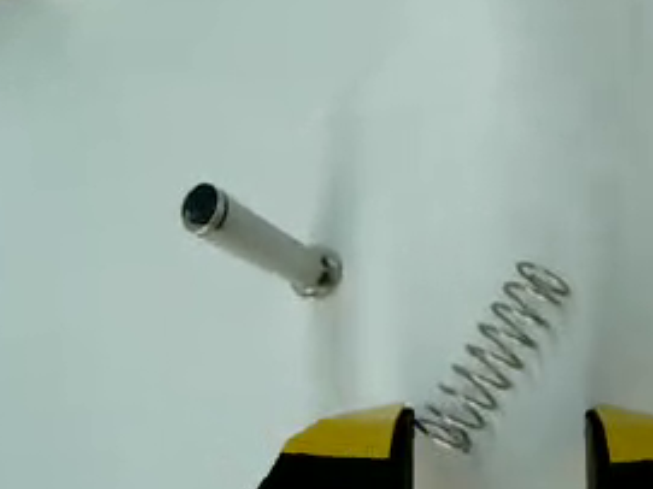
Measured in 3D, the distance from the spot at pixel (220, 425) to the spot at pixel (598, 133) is 15.3 cm.
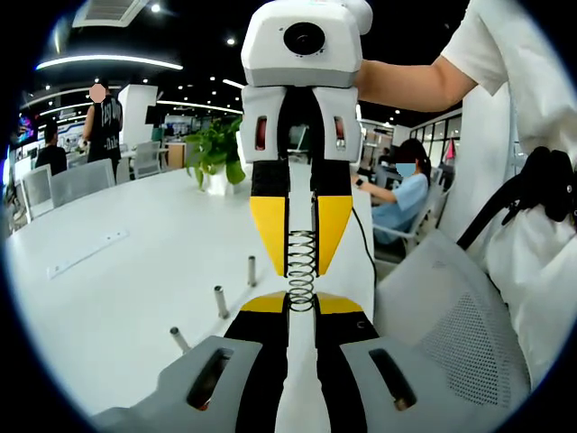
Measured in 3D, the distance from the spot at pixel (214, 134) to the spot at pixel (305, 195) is 46.5 cm.
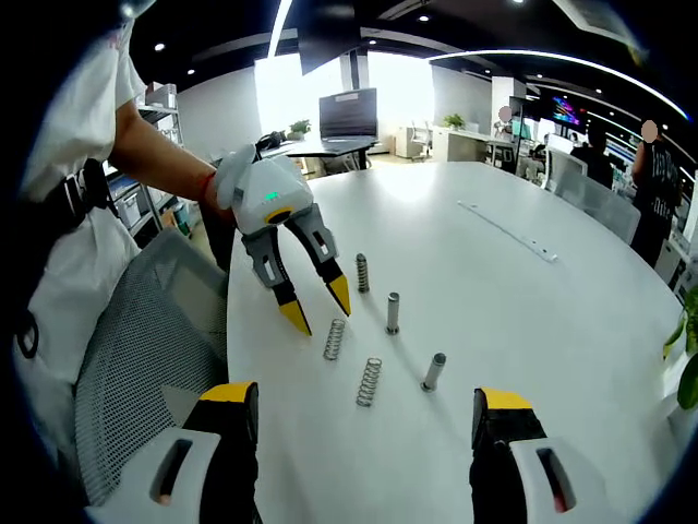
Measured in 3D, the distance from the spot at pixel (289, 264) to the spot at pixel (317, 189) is 40.6 cm.
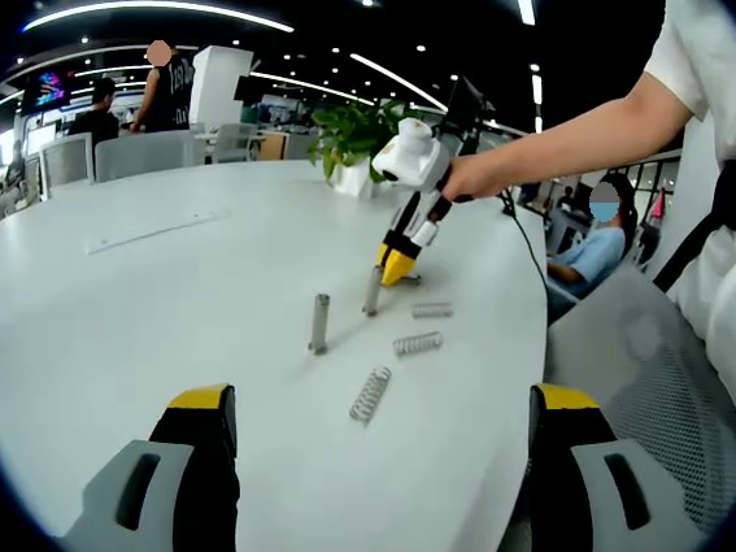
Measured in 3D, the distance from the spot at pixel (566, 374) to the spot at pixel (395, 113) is 70.3 cm.
